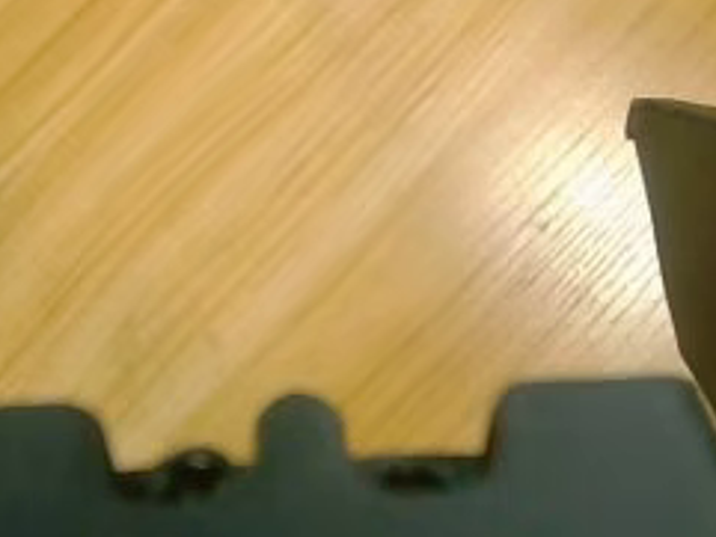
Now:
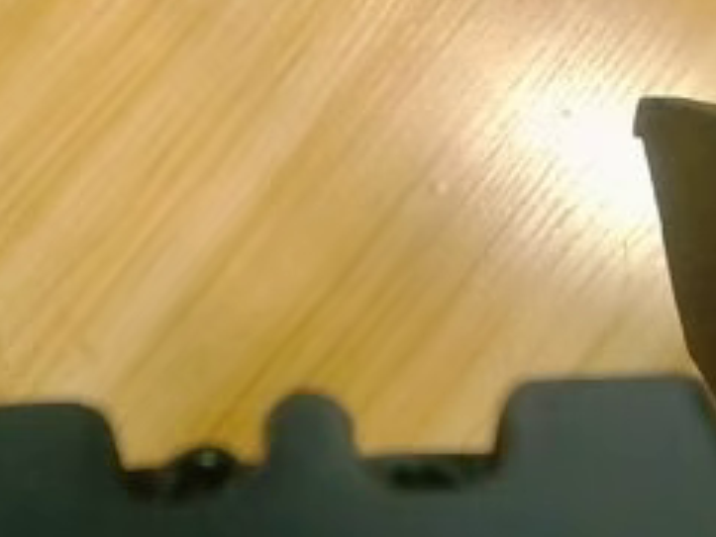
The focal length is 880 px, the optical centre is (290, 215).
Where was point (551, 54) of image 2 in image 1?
hidden
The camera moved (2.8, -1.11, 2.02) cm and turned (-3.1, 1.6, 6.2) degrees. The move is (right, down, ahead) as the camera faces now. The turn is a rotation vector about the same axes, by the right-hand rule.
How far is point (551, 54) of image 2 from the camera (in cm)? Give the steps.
Same point in image 1: hidden, so can't triangulate
Depth by eye ≈ 24.8 cm
